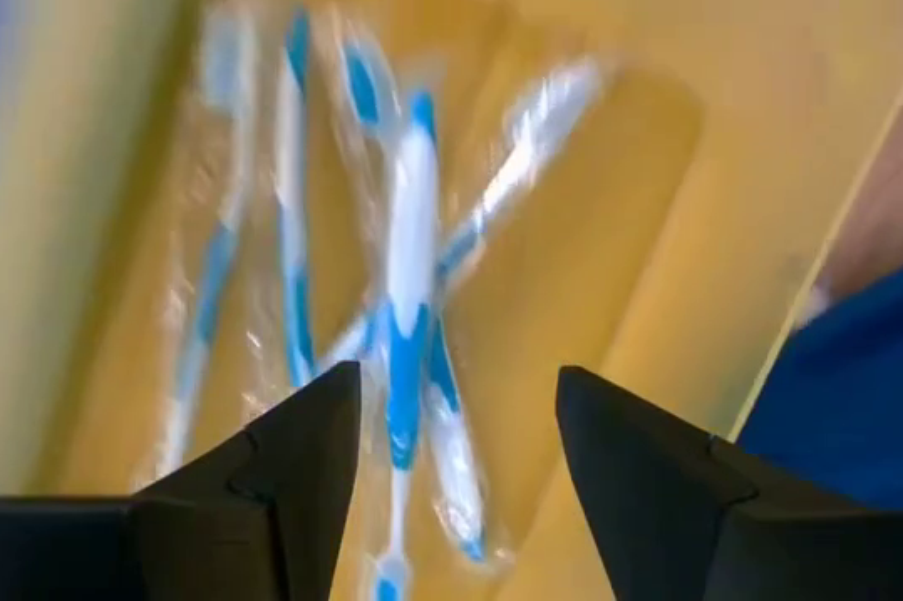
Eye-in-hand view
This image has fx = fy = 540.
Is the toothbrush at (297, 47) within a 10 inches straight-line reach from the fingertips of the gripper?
Yes.
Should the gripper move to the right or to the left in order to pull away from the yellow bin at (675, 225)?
Left.
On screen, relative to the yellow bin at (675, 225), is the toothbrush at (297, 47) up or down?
Up.
